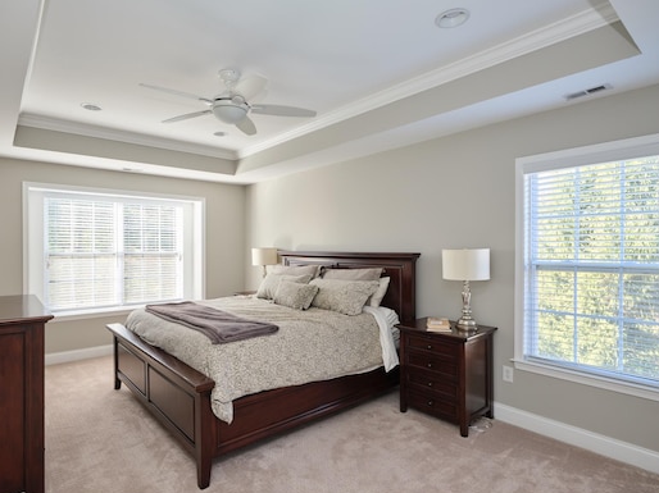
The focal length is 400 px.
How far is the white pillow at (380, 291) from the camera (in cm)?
392.8
